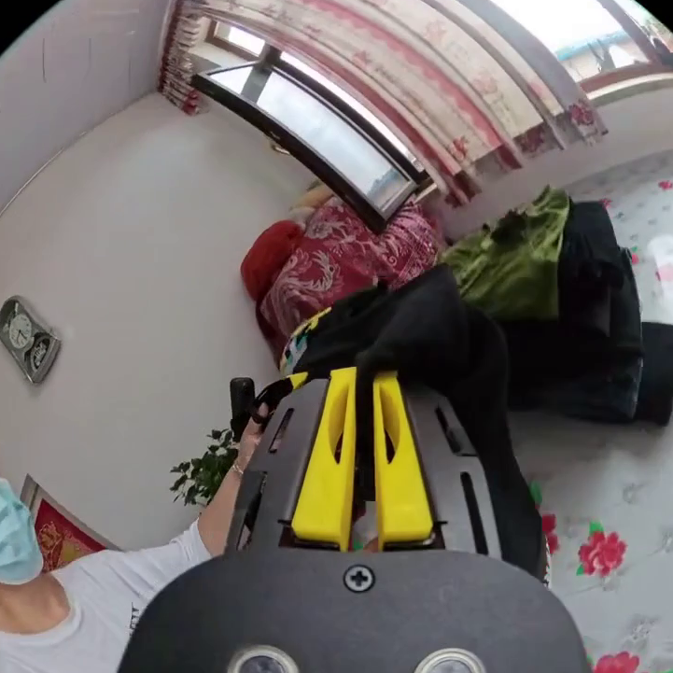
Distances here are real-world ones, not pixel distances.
distance from the spot at 198,385 to the spot at 257,228 is roughly one hundred seven centimetres
Measured in 3D, the distance from the spot at 195,335 to the spot at 212,213 is eighty-one centimetres.
Along the optical axis, the spot at 126,356 is offset behind the spot at 260,595 by one hundred eight centimetres.
The distance from the camera to the spot at 178,245 is one hundred thirty-eight centimetres.
The range from the camera to the spot at 257,228 is one hundred sixty-seven centimetres.
The spot at 195,335 appears at a camera distance of one hundred thirty-five centimetres.
